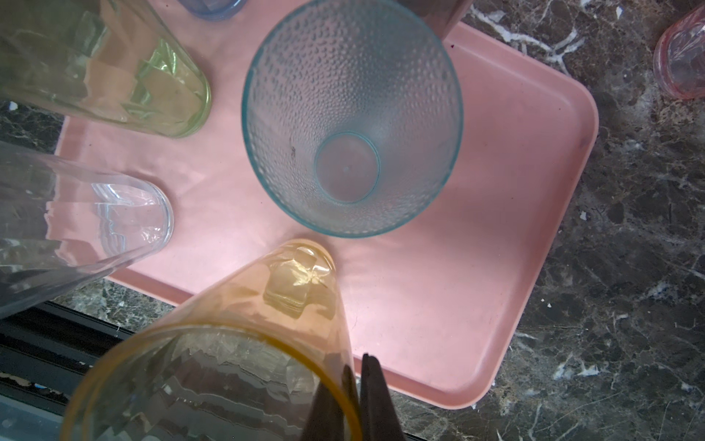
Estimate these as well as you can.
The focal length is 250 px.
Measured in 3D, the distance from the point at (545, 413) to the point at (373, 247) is 0.220m.
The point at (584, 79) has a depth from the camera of 0.207m.
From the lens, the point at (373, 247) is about 0.209m away.
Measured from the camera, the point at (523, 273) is 0.212m away.
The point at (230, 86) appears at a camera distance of 0.194m.
